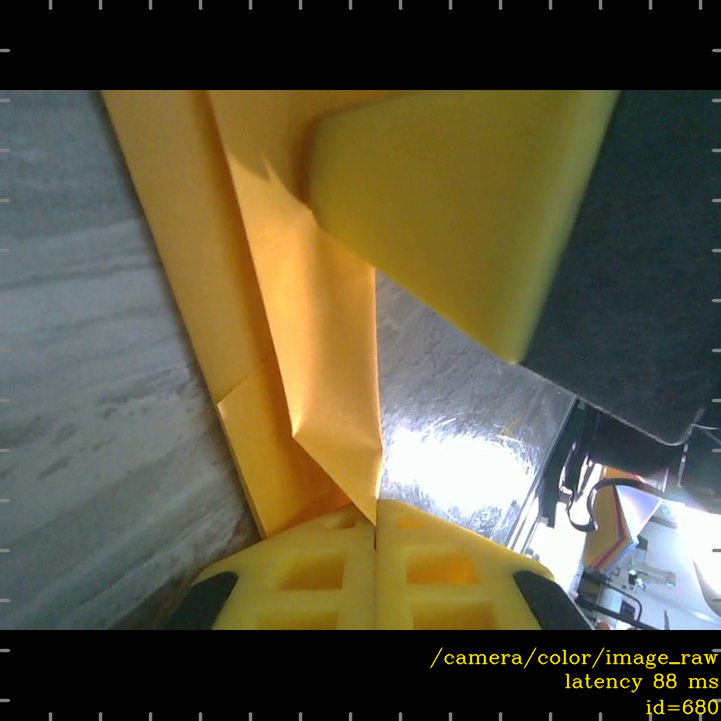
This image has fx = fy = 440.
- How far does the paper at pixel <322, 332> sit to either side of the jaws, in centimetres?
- left by 0.9cm
